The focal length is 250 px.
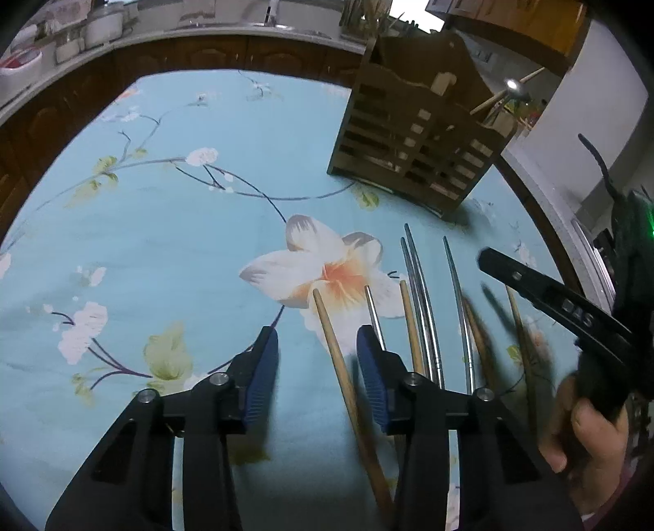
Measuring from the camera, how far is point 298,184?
213mm

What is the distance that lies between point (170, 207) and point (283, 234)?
9.1 centimetres

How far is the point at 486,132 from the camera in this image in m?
0.156

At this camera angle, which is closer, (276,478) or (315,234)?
(276,478)

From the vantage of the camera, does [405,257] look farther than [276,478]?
Yes

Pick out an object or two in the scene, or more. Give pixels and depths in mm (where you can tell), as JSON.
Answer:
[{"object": "wooden chopstick", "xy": [348, 388], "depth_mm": 131}, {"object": "blue floral tablecloth", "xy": [164, 229], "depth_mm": 155}, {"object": "dark wood counter", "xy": [184, 53]}]

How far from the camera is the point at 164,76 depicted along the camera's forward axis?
31.8 cm

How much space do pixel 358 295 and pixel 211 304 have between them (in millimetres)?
94

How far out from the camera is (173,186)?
17.8 centimetres

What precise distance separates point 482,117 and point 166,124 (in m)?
0.351

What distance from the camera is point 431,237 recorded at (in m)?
0.222

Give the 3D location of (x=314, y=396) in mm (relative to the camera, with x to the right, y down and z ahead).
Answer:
(0, 70, 125)

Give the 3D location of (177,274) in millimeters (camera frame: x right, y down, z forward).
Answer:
(-86, 4, 141)

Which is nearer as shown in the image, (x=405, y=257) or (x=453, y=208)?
(x=405, y=257)

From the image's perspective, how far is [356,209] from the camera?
214mm

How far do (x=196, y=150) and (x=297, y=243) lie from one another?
146 mm

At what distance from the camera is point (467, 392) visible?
0.144 metres

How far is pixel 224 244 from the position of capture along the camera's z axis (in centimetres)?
16.2
